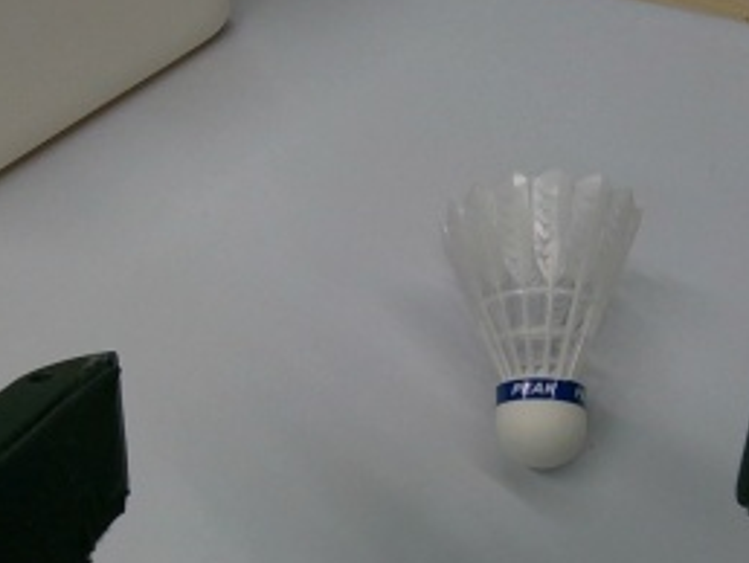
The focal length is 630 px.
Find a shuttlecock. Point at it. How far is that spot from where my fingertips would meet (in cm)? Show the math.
Where the fingertips would meet: pixel (417, 361), depth: about 11.2 cm
Shuttlecock: pixel (538, 326), depth: about 17.7 cm
Ahead = object depth - fingertip depth = 17.7 - 11.2 = 6.5 cm
Right of the fingertips: about 3.9 cm
Down from the fingertips: about -0.6 cm
Total distance = sqrt(ahead^2 + right^2 + down^2) = sqrt(6.5^2 + 3.9^2 + (-0.6)^2) = 7.6 cm
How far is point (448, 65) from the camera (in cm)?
31.3
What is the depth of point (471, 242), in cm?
18.9
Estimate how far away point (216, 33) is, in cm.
37.0
